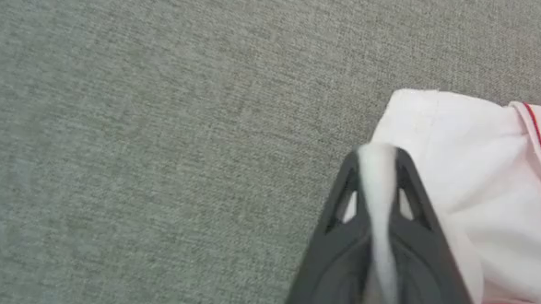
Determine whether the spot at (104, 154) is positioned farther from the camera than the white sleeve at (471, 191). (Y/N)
Y
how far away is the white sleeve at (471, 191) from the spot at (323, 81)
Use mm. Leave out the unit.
68
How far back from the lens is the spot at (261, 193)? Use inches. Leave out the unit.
6.1
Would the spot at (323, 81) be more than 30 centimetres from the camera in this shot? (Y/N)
N
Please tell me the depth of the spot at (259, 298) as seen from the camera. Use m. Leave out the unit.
0.149
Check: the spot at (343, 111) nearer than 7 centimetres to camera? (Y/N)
N
